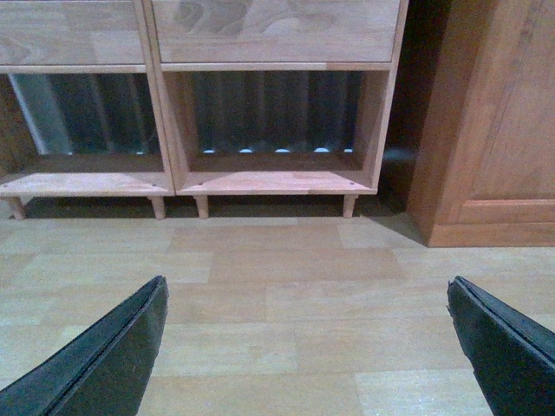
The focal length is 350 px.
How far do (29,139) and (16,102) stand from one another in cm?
12.4

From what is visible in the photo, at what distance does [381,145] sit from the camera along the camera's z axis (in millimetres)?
976

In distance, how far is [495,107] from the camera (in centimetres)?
78.6

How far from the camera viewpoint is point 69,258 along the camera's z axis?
0.965 m

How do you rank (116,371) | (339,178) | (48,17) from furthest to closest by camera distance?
(339,178)
(48,17)
(116,371)

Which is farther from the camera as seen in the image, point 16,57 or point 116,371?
point 16,57

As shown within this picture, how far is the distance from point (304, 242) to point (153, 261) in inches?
17.02

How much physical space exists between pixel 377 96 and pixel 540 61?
1.175 ft

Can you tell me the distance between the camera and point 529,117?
79.7 cm

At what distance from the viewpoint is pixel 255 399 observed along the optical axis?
0.620 m

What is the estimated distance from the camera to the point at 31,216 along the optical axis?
3.802ft

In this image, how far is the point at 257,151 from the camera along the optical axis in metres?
1.310

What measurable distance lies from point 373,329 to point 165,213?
0.741 metres

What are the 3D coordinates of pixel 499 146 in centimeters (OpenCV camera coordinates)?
(54.0, -16.0, 83.0)

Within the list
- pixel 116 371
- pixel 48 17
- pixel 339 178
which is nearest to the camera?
pixel 116 371

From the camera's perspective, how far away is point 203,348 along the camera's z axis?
0.713 metres

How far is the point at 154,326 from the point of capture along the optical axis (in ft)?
0.299

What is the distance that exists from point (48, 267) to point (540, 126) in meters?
1.302

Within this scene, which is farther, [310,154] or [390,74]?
[310,154]

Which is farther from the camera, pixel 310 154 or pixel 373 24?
pixel 310 154

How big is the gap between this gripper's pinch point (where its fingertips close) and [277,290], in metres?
0.778

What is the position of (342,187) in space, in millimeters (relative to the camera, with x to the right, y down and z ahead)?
(201, -75, 1061)

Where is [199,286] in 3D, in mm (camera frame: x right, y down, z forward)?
(-196, 188, 873)

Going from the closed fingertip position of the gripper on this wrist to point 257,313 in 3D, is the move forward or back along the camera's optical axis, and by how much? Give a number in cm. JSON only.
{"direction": "forward", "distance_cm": 69.5}

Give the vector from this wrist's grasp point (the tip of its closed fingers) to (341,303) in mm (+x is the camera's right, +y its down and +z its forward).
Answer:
(144, 196, 721)

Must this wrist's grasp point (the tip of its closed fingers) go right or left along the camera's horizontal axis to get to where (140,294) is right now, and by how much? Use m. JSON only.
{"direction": "left", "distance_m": 0.044}

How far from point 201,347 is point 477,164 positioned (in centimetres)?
78.0
